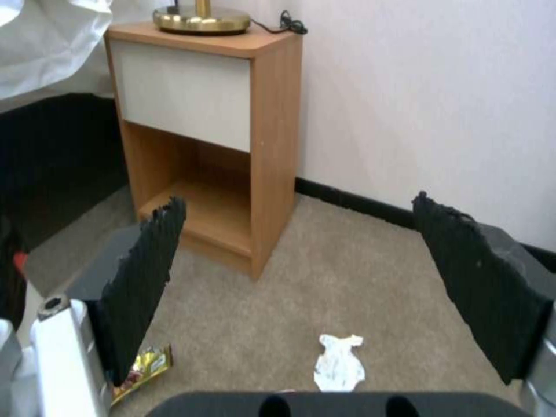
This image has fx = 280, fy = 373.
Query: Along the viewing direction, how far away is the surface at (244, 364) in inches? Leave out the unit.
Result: 23.1
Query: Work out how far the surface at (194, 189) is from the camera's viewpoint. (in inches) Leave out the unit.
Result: 35.9
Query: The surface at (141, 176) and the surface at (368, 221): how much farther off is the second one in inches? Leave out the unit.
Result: 5.6
